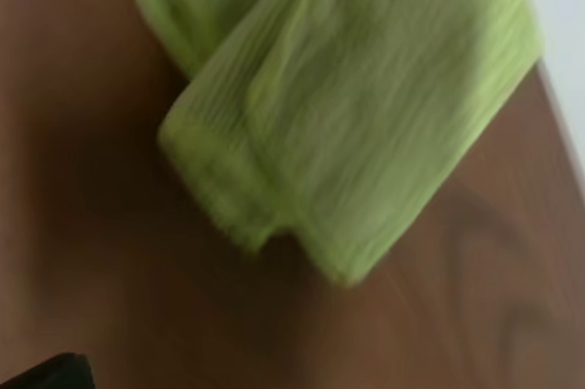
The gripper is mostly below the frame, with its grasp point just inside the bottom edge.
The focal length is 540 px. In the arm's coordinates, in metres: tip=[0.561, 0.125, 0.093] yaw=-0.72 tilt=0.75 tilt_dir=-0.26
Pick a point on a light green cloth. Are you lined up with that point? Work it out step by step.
Light green cloth: at (335, 2)
Where the gripper would land if lowered vertically: (131, 261)
Error right in the image ~ 0.046 m
Error up in the image ~ 0.079 m
Image right, in the arm's axes = (cos(yaw), sin(yaw)) = (cos(-0.72), sin(-0.72)) = (0.752, -0.659)
Image up, in the arm's axes = (-sin(yaw), cos(yaw)) = (0.659, 0.752)
Move = error right * image right + error up * image up = 0.046 * (0.752, -0.659) + 0.079 * (0.659, 0.752) = (0.087, 0.029) m
New position = tip + move = (0.561, 0.125) + (0.087, 0.029) = (0.648, 0.154) m
Length of the move = sqrt(0.087**2 + 0.029**2) = 0.092 m
Lined up (within 0.02 m)? 0.092 >= 0.02, so no
